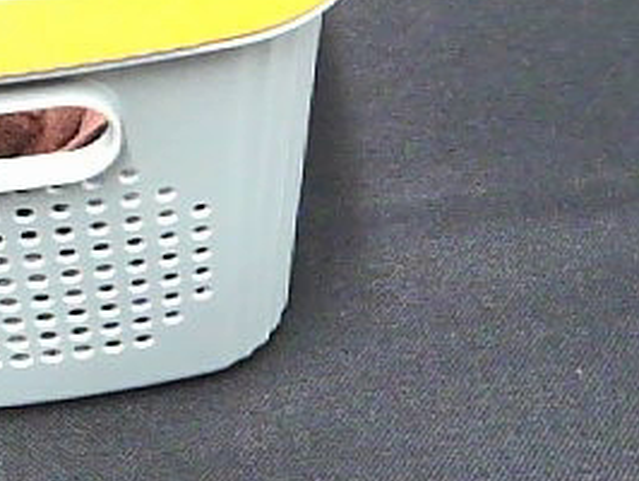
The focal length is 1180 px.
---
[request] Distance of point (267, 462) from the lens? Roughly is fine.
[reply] around 0.40 m
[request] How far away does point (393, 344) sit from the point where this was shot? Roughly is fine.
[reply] around 0.44 m
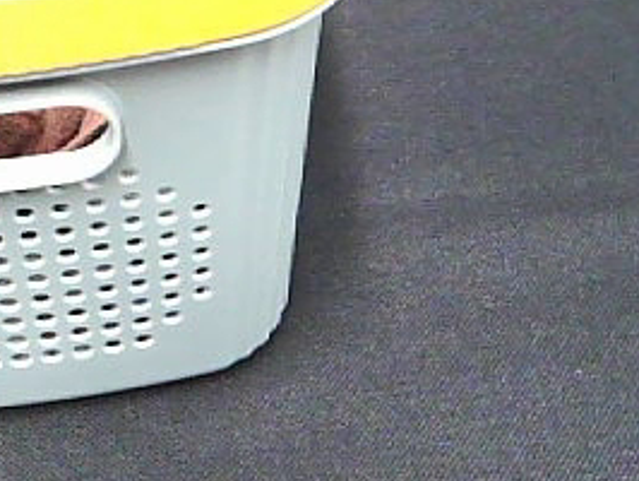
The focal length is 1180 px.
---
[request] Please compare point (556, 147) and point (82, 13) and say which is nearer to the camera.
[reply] point (82, 13)
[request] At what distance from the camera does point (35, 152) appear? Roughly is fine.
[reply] around 0.35 m
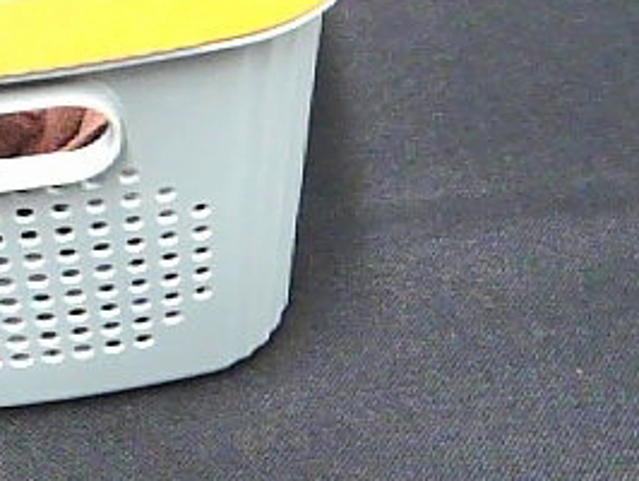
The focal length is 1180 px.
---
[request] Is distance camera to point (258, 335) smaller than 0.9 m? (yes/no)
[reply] yes
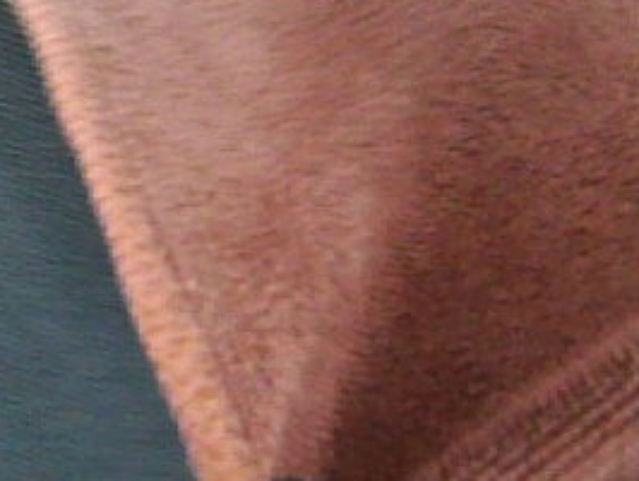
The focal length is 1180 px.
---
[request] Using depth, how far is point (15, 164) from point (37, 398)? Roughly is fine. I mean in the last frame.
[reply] around 0.05 m
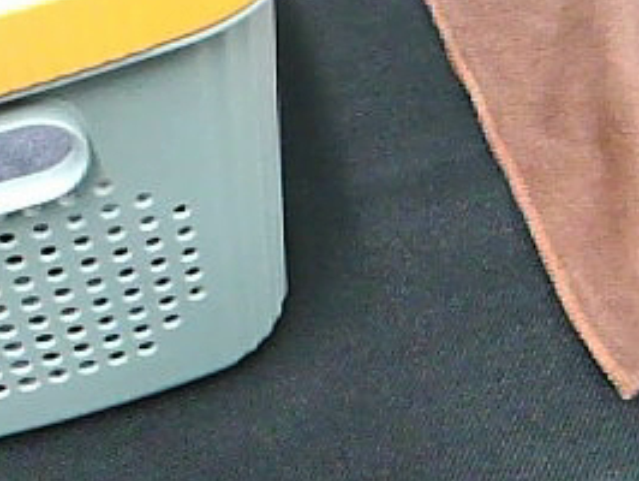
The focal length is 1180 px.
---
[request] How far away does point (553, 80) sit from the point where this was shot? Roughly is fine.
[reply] around 0.52 m
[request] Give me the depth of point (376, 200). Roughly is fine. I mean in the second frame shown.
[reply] around 0.49 m
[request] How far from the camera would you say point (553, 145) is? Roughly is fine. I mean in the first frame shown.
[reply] around 0.52 m
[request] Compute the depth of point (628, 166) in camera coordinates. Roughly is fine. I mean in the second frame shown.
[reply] around 0.51 m
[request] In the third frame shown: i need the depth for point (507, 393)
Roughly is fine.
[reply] around 0.43 m
